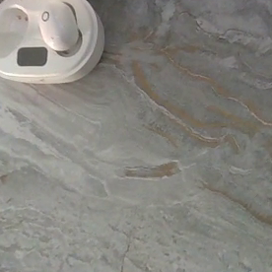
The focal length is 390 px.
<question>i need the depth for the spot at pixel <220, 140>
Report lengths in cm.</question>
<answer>16.2 cm.</answer>
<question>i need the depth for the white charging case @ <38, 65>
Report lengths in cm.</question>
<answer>16.9 cm.</answer>
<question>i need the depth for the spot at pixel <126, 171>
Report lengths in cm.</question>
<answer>17.3 cm.</answer>
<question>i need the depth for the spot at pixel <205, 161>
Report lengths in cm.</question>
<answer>16.3 cm.</answer>
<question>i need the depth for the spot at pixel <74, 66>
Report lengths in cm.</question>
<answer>16.5 cm.</answer>
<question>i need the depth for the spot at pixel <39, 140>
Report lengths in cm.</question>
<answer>18.7 cm.</answer>
